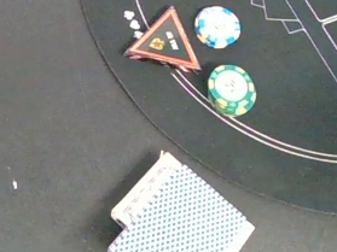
| width (the blue-white chip near (218, 27)) | 4.2 cm |
| width (the green chip near (232, 89)) | 4.2 cm |
| line length the blue-white chip near (218, 27) to the green chip near (232, 89) | 6.6 cm |
